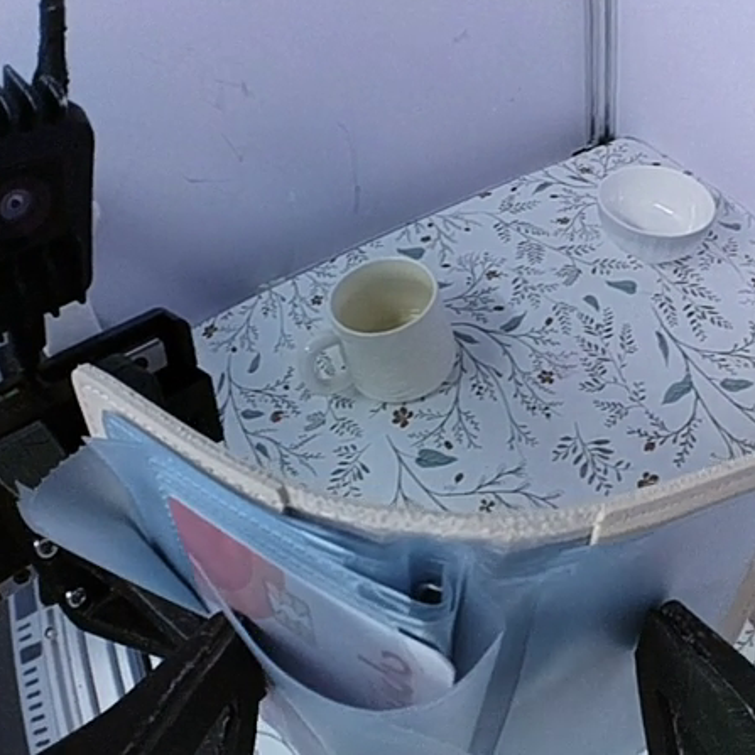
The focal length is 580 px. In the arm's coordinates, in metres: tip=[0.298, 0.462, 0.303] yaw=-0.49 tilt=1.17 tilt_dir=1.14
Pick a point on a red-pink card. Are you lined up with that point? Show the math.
Red-pink card: at (235, 573)
Where the gripper would land if lowered straight down: (447, 641)
Offset right in the image ≈ -0.030 m
Offset up in the image ≈ 0.005 m
Image right, in the arm's axes = (cos(yaw), sin(yaw)) = (cos(-0.49), sin(-0.49)) = (0.882, -0.471)
Image up, in the arm's axes = (-sin(yaw), cos(yaw)) = (0.471, 0.882)
Move = offset right * image right + offset up * image up = -0.030 * (0.882, -0.471) + 0.005 * (0.471, 0.882) = (-0.024, 0.019) m
Target = tip + move = (0.298, 0.462) + (-0.024, 0.019) = (0.274, 0.481) m
Distance to move = sqrt((-0.024)^2 + 0.019^2) = 0.031 m
Lined up (within 0.02 m)? 0.031 >= 0.02, so no
